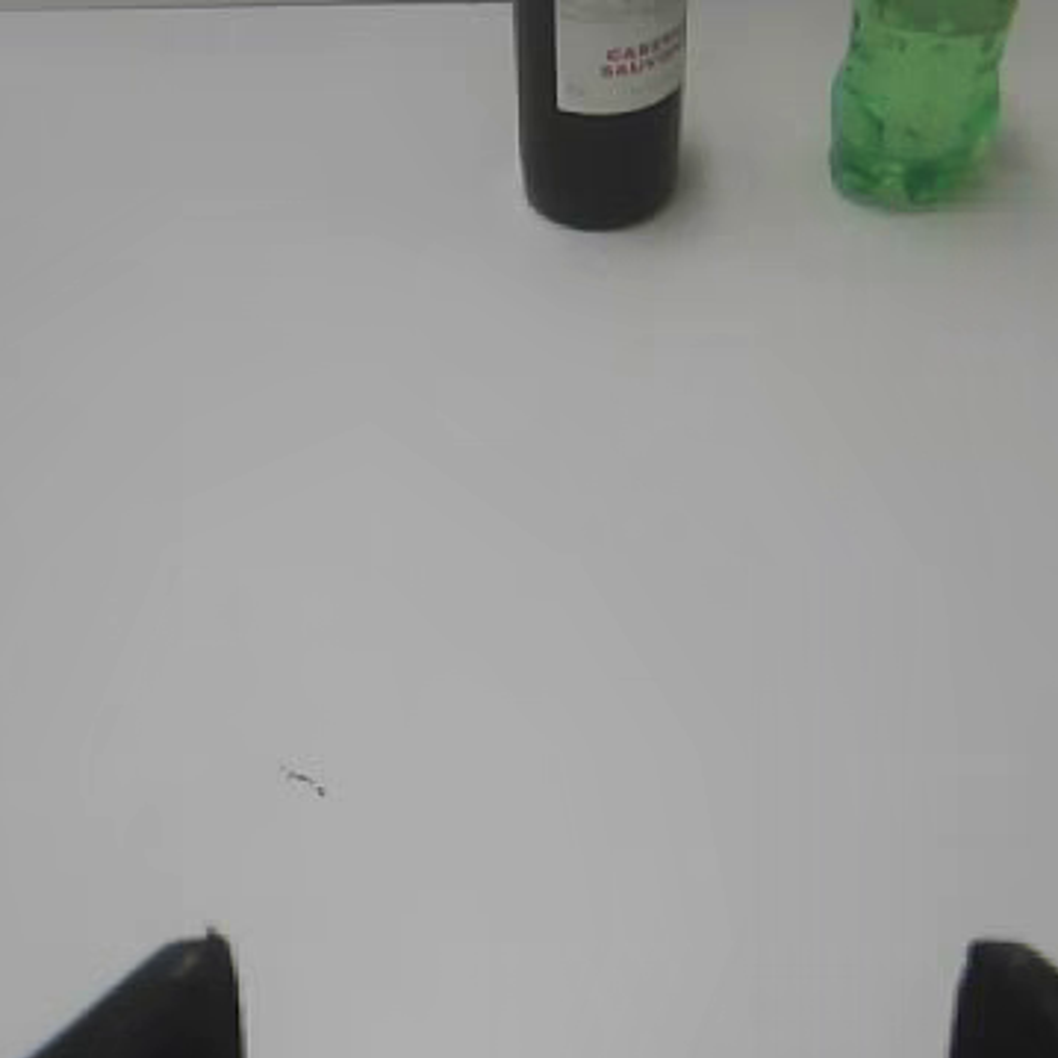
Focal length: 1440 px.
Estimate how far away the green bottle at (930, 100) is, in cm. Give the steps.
Actual span ≈ 5.6 cm
Edges: (834, 86), (997, 110)
Span in pixels = √((997 - 834)² + (110 - 86)²) = 165 px
Distance from the camera = focal length × actual span / span in pixels = 1440 × 5.6 / 165 = 48.9 cm
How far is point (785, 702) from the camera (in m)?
0.385
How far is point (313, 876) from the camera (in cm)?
35.7
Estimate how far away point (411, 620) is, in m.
0.407
